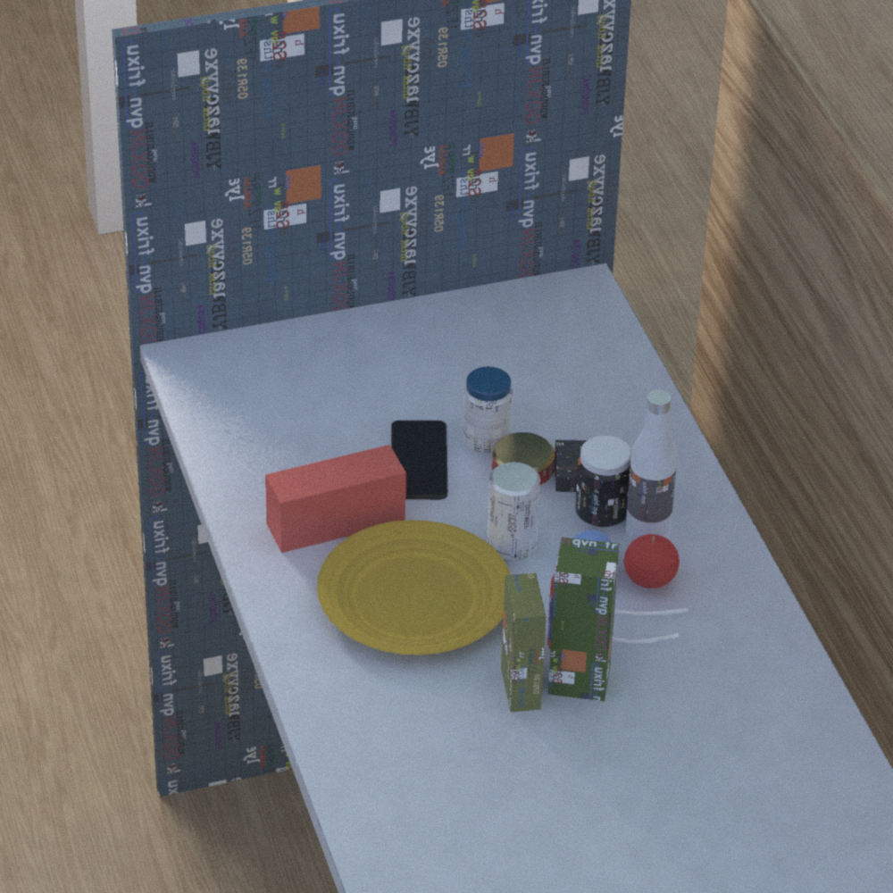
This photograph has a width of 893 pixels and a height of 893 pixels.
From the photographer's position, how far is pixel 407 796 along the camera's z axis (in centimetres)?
384.6

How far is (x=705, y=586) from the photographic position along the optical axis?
4.138 meters

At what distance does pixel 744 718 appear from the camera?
12.983ft

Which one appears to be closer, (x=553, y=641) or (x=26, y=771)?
(x=553, y=641)

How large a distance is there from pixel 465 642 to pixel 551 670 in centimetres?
12.9

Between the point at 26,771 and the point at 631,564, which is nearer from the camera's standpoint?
the point at 631,564

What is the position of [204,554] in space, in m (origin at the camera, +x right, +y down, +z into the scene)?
(-0.366, 0.164, 4.791)

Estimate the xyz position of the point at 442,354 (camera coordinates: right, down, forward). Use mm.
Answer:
(-6, -131, 4491)

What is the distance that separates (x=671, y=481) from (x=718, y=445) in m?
0.705

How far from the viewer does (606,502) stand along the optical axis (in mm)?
4184

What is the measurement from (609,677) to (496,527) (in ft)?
0.872

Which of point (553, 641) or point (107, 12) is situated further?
point (107, 12)

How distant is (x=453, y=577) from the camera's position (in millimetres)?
4136

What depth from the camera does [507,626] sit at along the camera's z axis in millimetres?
3920

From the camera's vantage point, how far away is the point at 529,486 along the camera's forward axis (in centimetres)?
409.7

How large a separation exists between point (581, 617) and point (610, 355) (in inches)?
27.60

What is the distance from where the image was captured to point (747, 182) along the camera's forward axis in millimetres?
4495
